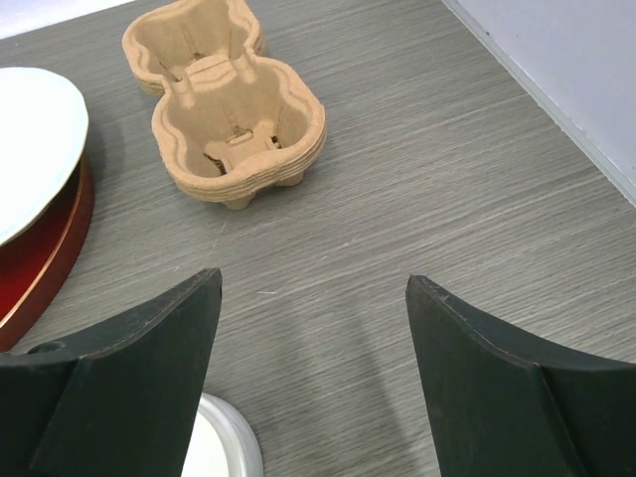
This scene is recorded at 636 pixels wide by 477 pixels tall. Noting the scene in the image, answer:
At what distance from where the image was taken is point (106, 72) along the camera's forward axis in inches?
15.22

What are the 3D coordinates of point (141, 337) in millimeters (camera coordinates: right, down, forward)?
(-39, 22, 85)

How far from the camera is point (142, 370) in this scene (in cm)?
8.6

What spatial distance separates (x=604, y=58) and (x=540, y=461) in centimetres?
31.9

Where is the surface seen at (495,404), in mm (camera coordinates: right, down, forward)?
(35, 33, 77)

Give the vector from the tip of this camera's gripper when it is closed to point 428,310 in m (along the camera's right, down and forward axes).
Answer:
(0.037, 0.005, -0.027)

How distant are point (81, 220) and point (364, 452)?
0.795 ft

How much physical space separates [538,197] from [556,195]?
0.012 m

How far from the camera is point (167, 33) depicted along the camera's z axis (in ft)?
1.077

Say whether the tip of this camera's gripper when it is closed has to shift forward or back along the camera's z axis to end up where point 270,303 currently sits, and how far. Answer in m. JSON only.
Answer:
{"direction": "forward", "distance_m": 0.094}

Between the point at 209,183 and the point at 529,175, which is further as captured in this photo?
the point at 529,175

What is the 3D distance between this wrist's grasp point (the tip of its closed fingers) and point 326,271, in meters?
0.101

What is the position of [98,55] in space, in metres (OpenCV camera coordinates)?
(-0.231, -0.192, 0.404)

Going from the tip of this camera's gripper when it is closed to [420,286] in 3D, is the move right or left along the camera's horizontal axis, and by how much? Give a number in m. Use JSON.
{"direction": "right", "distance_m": 0.037}

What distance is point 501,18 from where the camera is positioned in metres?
0.354

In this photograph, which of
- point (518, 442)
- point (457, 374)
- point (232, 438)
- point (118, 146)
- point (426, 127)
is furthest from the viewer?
point (118, 146)

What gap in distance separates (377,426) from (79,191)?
0.250 meters

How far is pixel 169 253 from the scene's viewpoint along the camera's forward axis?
27.0 centimetres

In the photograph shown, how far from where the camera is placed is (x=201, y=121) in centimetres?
28.0

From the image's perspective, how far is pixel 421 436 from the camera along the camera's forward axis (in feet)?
0.647

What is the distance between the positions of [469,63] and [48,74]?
13.99 inches

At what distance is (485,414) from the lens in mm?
81

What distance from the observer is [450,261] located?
24.4cm

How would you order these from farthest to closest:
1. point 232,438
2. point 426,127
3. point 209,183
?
1. point 426,127
2. point 209,183
3. point 232,438

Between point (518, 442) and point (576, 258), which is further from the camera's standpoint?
point (576, 258)

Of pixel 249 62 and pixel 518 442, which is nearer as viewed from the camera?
pixel 518 442

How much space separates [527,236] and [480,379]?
192 millimetres
